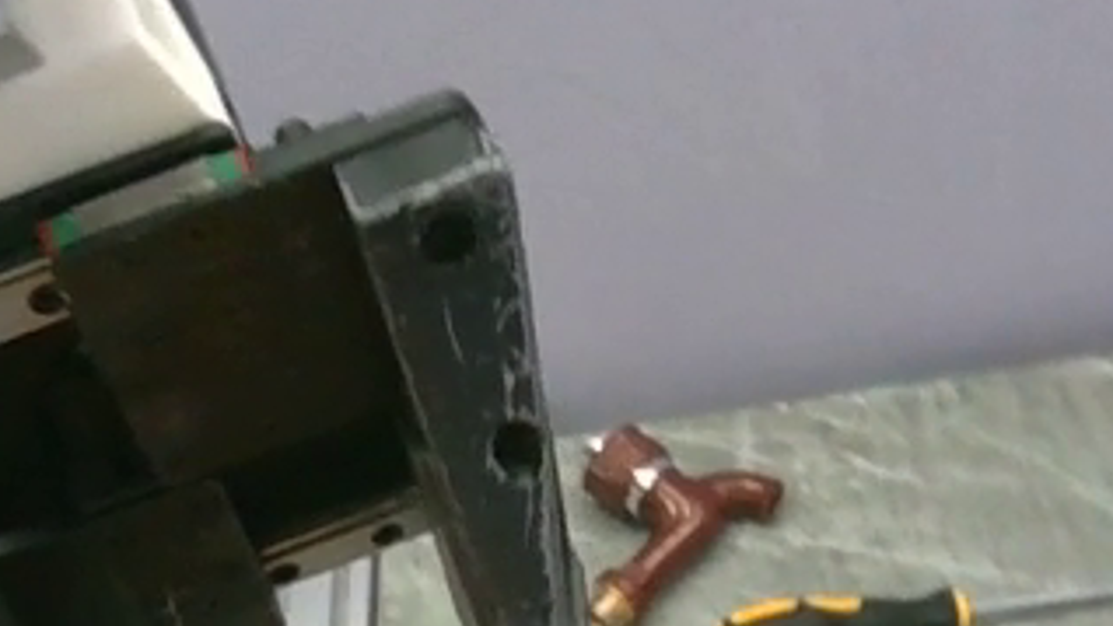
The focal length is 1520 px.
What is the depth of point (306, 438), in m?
0.249
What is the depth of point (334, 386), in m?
0.230
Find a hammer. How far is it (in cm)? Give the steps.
Position in the image: (670, 505)
Opposite edges: (594, 437), (695, 563)
Size in pixels = sqrt((695 - 594)**2 + (563 - 437)**2) = 161 px
Physical size ~ 7.5 cm
Depth = focal length * physical size / size in pixels = 1520 * 7.5 / 161 = 70.8 cm
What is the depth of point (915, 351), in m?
0.734
